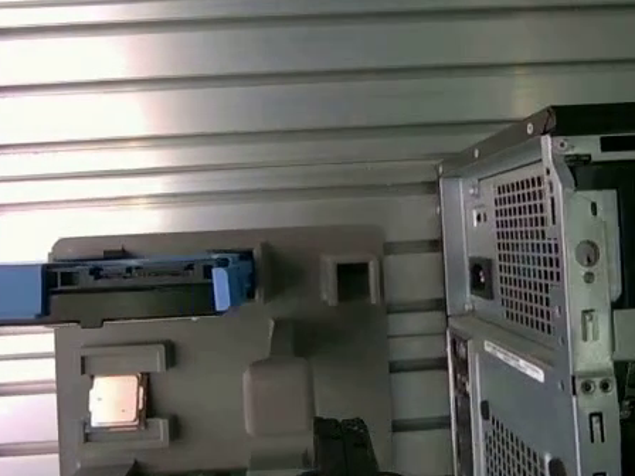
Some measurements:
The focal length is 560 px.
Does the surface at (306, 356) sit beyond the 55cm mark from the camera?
no
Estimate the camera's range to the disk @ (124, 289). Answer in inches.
approximately 9in
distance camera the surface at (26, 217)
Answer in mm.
approximately 369mm
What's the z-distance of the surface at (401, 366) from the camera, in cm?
approximately 38cm
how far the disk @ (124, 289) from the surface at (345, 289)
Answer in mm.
approximately 165mm
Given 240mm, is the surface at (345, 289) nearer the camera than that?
no
